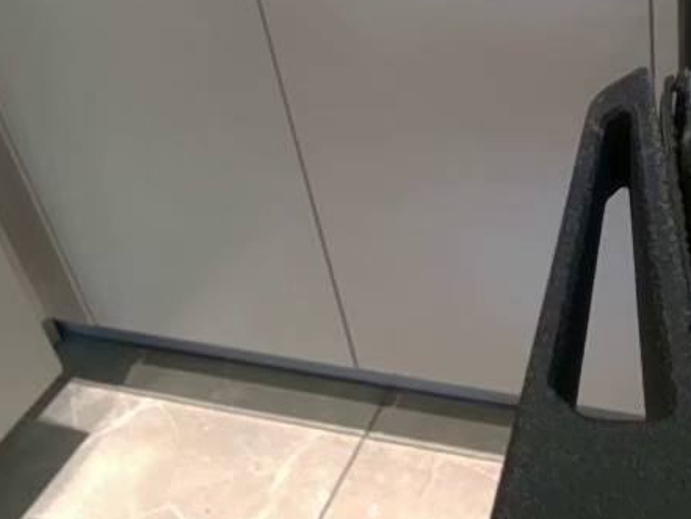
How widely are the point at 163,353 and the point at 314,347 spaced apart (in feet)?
0.850

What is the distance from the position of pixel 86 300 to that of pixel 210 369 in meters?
0.151

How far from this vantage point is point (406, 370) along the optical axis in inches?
39.34

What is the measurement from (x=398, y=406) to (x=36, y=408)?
0.402 metres

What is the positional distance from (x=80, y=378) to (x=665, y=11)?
83.5 cm

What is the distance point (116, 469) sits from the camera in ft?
3.728

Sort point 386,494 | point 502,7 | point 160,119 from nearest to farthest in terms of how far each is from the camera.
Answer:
point 502,7, point 160,119, point 386,494

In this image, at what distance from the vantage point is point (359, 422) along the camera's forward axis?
3.610 feet

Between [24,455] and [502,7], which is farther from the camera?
[24,455]

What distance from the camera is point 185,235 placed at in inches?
39.82

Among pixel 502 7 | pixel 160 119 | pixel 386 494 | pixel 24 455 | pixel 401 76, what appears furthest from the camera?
pixel 24 455

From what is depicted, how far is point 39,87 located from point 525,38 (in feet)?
1.537

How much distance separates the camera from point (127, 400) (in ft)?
3.947

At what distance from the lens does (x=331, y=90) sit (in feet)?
2.653

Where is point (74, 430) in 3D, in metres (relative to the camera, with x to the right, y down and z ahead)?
(-0.275, 0.175, 1.188)

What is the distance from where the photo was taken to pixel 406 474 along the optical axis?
3.397 feet

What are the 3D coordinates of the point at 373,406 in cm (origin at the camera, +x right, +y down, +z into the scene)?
(3.5, 15.2, 110.8)

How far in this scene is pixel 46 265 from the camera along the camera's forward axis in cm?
113.9

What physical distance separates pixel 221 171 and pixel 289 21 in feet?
0.612

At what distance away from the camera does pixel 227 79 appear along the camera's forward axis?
852 millimetres

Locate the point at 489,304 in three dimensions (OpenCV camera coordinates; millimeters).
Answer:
(127, 39, 889)

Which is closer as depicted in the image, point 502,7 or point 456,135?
point 502,7
